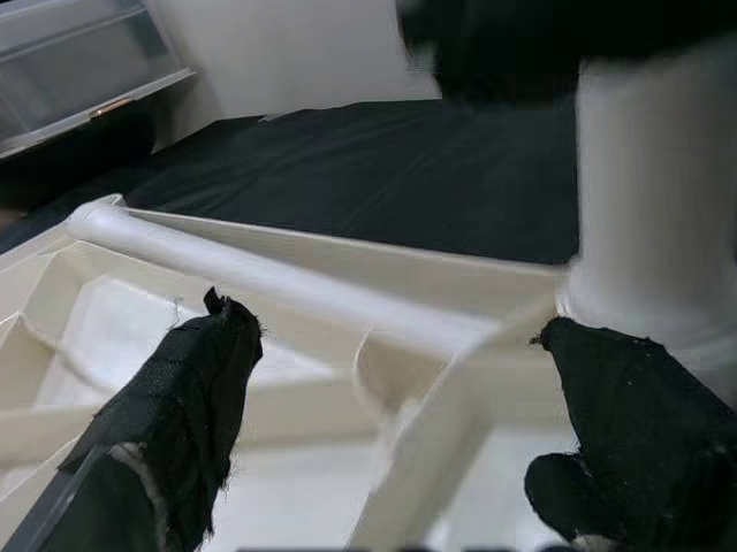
In terms of distance to the camera, which is greater: the point at 70,234 or the point at 250,273? Reply in plain English. The point at 70,234, by depth.
Could you tell me how far apart the point at 250,273 and the point at 165,487 really are? In millimeters, please. A rough figure will do. Reply in plain English. 168 millimetres
Would you say the point at 165,487 or the point at 65,303 is farther from the camera? Reply in plain English. It's the point at 65,303.
Compute the depth of the point at 209,508 in camera coordinates. In millimeters, please. A rough figure will do. Reply in plain English. It's roughly 77 millimetres from the lens.
